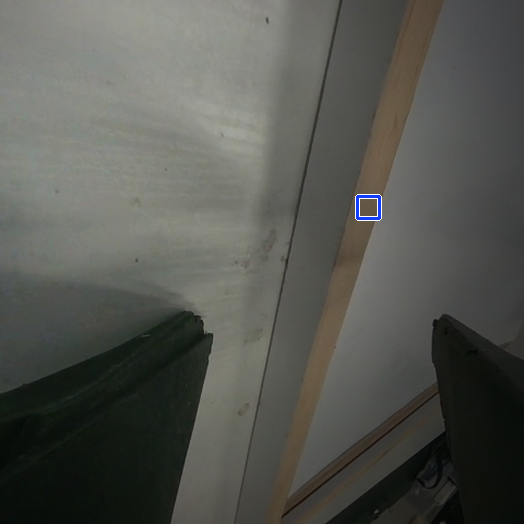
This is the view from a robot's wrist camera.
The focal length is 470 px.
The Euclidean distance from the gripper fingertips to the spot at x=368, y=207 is 39 mm.
